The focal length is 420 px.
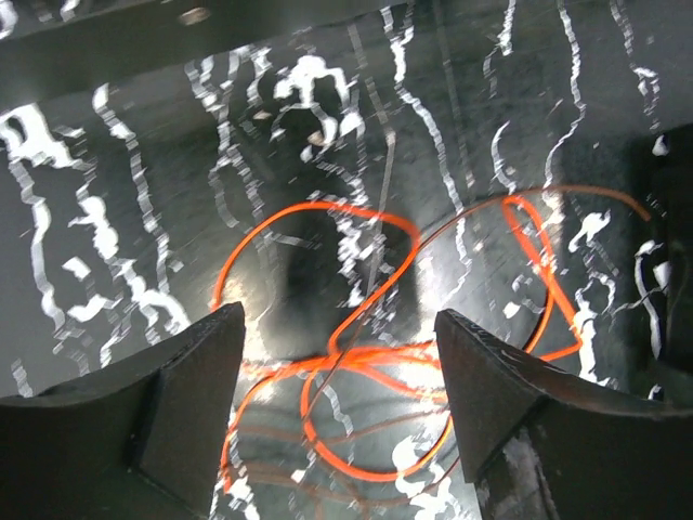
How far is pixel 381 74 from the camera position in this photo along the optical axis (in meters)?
0.19

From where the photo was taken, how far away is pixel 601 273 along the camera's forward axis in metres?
0.20

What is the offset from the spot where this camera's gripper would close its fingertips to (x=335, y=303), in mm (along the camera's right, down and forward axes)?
(-4, 0, 55)

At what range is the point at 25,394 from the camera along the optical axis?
0.21 m

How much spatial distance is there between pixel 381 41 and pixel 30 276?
19.9 centimetres

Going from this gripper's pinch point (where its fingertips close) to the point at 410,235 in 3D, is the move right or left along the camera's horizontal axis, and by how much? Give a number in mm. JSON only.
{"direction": "right", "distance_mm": 32}

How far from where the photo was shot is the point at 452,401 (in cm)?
13.3

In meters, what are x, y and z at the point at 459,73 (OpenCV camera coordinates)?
(0.051, -0.087, 0.191)

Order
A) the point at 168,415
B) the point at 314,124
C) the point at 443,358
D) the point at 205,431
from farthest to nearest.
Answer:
1. the point at 314,124
2. the point at 443,358
3. the point at 205,431
4. the point at 168,415

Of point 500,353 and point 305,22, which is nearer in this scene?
point 500,353

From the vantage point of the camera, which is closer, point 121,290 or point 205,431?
point 205,431

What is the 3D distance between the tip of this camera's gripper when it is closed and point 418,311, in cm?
6.6

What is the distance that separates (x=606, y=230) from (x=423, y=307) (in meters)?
0.10

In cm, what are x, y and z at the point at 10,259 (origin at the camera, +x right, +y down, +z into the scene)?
(-16.1, -0.2, 19.9)

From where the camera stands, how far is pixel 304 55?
190mm

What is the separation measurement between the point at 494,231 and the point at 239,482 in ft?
0.59

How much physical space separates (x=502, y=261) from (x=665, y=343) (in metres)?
0.09

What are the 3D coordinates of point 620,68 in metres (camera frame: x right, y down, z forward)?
(0.126, -0.090, 0.192)

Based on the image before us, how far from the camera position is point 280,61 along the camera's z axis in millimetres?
190

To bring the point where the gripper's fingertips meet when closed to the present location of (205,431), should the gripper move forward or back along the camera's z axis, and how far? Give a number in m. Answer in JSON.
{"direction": "back", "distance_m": 0.043}

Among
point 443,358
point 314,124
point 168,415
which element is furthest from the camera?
point 314,124

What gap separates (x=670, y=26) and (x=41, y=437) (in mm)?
263

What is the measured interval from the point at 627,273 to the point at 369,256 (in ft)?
0.41

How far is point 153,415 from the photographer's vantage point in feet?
0.25

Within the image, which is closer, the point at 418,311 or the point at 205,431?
the point at 205,431

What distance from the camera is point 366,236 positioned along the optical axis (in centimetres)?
20.0

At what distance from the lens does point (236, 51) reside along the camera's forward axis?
7.44 inches
